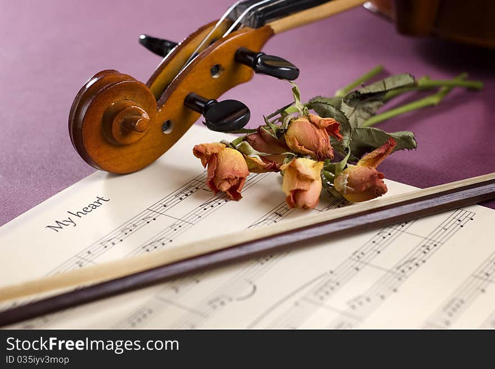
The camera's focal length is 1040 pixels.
Edge to edge, how wide is the black tuning peg located at (219, 112)?
1.4 cm.
Does a 8 cm opening suffice to grasp the violin scroll across its width? Write 1 for yes and 0 for no.
1
will need to grip the rose stem located at (413, 105), how wide is it
0.5 cm.
Farther one, the violin scroll or the rose stem located at (413, 105)?
The rose stem.
Kindly provide the distance between the violin pegbox located at (168, 114) and the violin scroll located at (111, 119).
3.2 cm.
how long the violin pegbox is?
10.4 cm.
